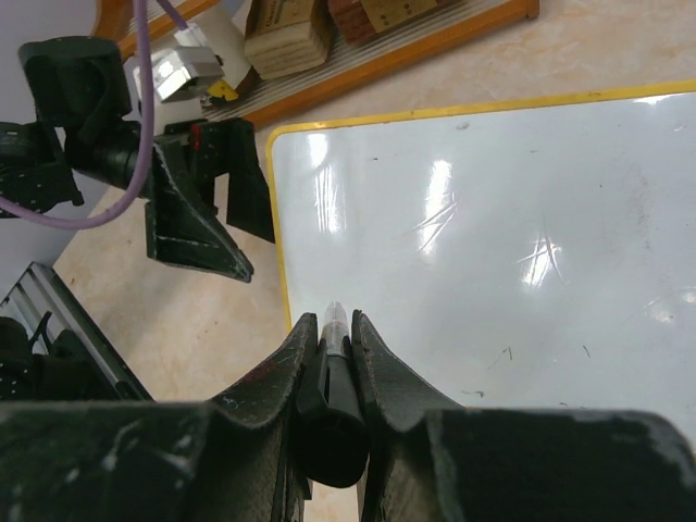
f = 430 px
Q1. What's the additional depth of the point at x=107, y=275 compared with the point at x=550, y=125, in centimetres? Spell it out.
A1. thirty-eight centimetres

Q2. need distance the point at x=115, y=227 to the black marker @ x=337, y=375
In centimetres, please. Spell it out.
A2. sixty-seven centimetres

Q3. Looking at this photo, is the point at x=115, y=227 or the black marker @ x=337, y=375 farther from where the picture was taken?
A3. the point at x=115, y=227

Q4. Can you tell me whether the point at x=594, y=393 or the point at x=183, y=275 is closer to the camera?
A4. the point at x=594, y=393

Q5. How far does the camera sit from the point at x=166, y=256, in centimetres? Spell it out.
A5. thirty-four centimetres

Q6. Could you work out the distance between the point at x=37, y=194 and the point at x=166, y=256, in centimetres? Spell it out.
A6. twelve centimetres

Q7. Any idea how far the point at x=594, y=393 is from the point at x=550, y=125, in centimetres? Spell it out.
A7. sixteen centimetres

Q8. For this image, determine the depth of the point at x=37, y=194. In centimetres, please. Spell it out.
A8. thirty-four centimetres

